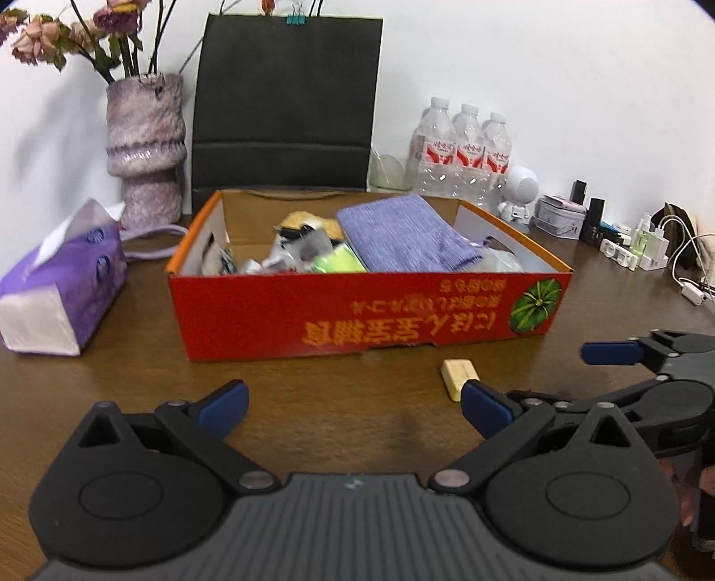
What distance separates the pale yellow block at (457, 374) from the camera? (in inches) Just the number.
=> 8.7
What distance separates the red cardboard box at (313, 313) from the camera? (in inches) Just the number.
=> 8.4
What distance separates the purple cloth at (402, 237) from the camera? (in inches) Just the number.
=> 11.7
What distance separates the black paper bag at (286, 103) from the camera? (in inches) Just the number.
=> 15.4
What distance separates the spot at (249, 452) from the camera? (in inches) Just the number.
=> 6.6
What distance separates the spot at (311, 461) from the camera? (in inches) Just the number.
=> 6.6
